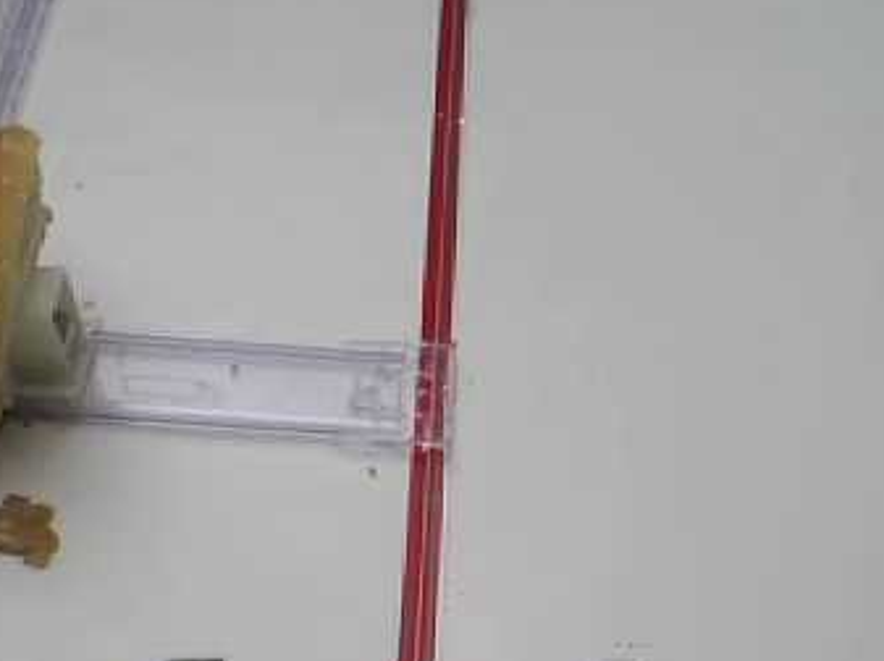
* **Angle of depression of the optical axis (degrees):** 52
